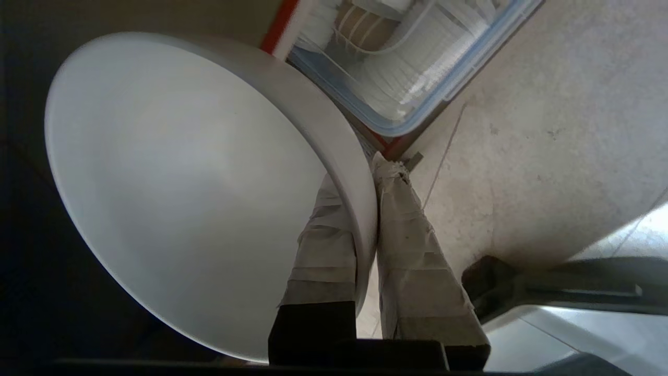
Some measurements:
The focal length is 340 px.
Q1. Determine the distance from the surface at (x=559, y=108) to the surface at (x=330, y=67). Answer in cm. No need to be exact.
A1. 40

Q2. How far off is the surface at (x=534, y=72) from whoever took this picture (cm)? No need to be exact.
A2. 54

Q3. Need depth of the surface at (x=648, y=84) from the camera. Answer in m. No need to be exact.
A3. 0.48

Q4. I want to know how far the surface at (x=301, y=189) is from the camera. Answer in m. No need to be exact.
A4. 0.15

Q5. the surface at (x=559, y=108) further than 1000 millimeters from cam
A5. no

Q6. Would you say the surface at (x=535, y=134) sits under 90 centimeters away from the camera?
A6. yes

